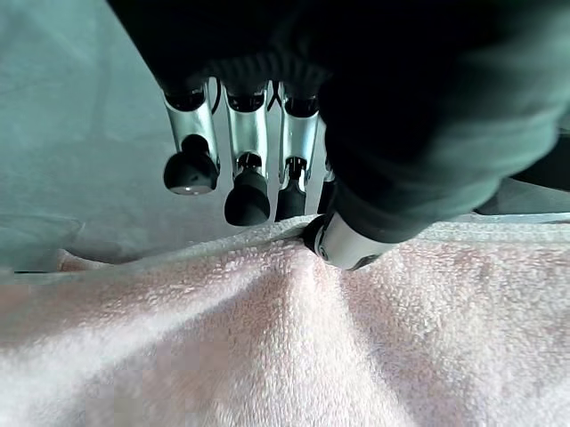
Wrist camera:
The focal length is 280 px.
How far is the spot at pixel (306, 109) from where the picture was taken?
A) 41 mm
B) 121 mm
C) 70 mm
B
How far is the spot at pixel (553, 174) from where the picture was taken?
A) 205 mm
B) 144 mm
B
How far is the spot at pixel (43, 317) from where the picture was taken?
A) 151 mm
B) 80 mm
A
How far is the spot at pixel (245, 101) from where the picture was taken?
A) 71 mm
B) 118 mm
B
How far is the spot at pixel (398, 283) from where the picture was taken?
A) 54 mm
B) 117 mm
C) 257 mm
B
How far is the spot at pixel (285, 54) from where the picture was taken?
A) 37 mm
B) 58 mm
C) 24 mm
B
